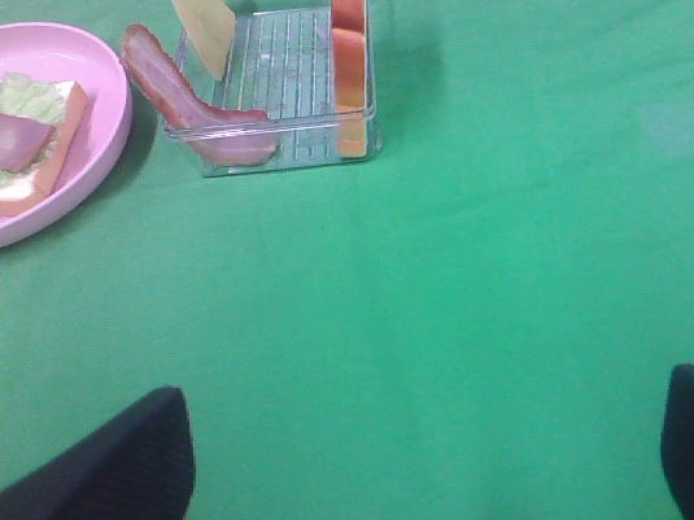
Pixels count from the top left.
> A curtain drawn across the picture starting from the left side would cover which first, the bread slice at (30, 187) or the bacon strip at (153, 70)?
the bread slice
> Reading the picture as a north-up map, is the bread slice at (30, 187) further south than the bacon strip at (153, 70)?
yes
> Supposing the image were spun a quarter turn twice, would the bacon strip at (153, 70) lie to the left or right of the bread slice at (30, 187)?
left
